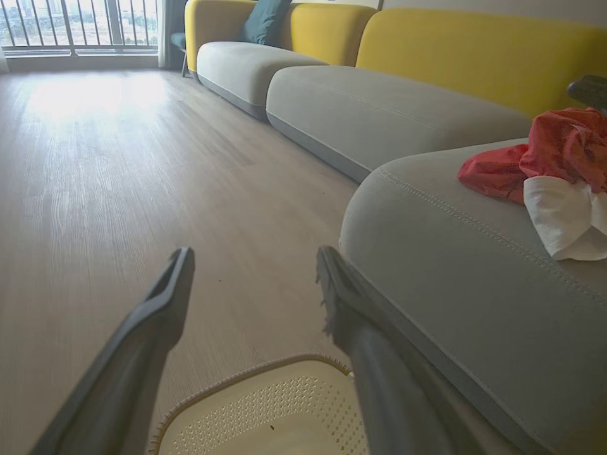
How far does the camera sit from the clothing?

0.46 metres

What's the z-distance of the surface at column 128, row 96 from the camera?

2.09 metres

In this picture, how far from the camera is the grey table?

I don't see a grey table.

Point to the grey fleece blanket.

I don't see the grey fleece blanket anywhere in the frame.

